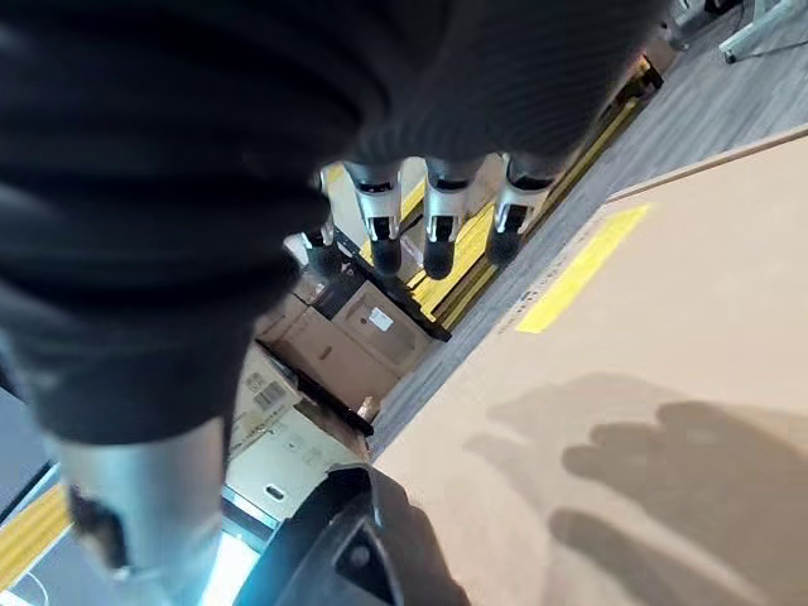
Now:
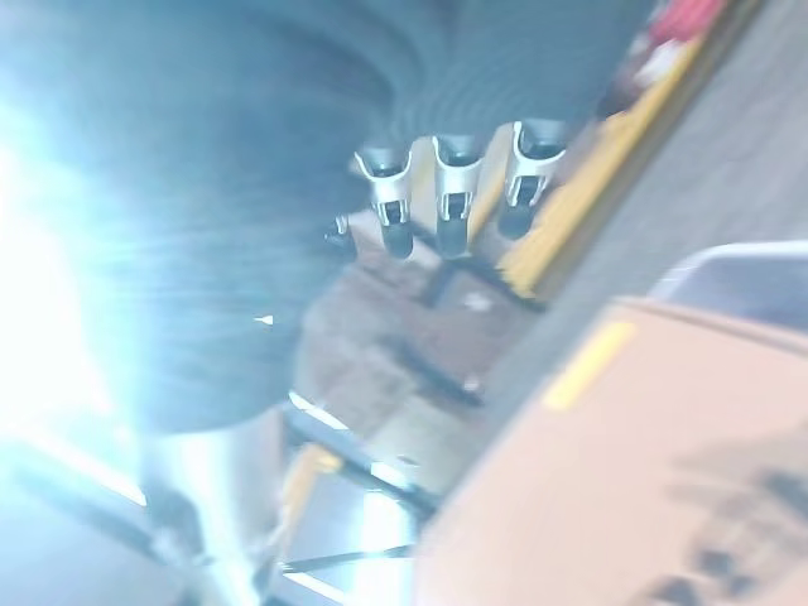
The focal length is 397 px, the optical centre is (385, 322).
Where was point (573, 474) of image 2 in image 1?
[781, 303]
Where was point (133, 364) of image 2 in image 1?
out of view
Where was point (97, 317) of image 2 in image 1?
out of view
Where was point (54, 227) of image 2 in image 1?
out of view
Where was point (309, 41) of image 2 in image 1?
out of view
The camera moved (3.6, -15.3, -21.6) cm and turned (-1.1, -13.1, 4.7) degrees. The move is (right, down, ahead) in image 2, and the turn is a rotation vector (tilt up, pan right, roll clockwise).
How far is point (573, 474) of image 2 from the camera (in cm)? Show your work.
Same point in image 1: (781, 303)
Lens distortion: small
Corrected for the turn = (781, 303) rotated by (1.1, 13.1, -4.7) degrees = (1018, 240)
Shift in x = 1018 − 573 = 445 px
Pixels from centre = 1018 − 385 = 633 px
Depth = (focal length × move right − pixels from centre × move ahead) ÷ shift = (397 × 3.6 − 633 × (-21.6)) ÷ 445 = (1429.2 − (-13672.8)) ÷ 445 = 15102 ÷ 445 = 33.9 cm
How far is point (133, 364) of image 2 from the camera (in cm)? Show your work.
Same point in image 1: out of view, so can't triangulate
Depth by eye ≈ 11.0 cm
